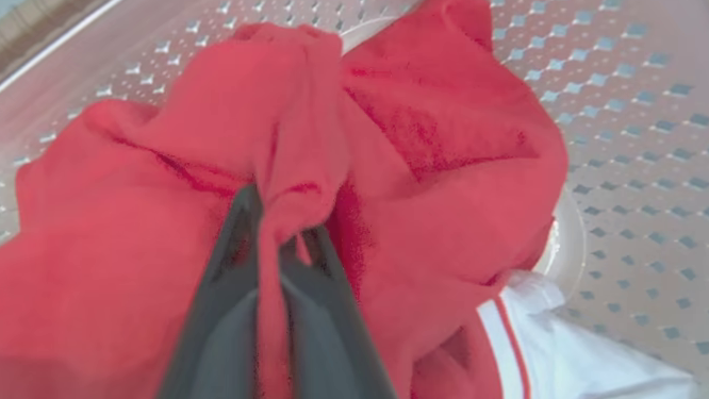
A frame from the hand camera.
### For this image, determine the depth of pixel <574, 33>.
The distance between the lens and pixel <574, 33> is 8.2 inches.

### Camera-to-pixel <460, 10> range?
The range from the camera to pixel <460, 10> is 8.6 inches.

### Is pixel <657, 369> farther from the camera than pixel <124, 53>, or is it the other way around?
Between pixel <657, 369> and pixel <124, 53>, the object deeper in the scene is pixel <657, 369>.

### What's the distance to pixel <664, 93> from the camera position?
Along the camera's viewing axis, pixel <664, 93> is 7.6 inches out.

### How far away does pixel <488, 97> sit from the point where this was shot?
Pixel <488, 97> sits 8.4 inches from the camera.

### Range to pixel <429, 25>?
Measured from the camera, pixel <429, 25> is 8.5 inches away.

### Tell me the distance between pixel <574, 33> and pixel <460, 10>.
Measured in 3D, the distance from pixel <574, 33> to pixel <460, 10> is 1.7 inches.

